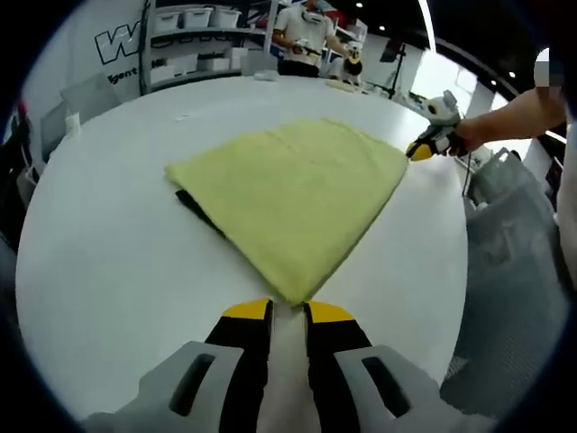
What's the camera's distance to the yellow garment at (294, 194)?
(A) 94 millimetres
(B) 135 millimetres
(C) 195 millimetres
(C) 195 millimetres
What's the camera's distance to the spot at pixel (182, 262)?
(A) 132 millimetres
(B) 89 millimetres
(A) 132 millimetres
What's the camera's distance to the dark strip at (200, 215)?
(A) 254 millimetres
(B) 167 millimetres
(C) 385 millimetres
(B) 167 millimetres
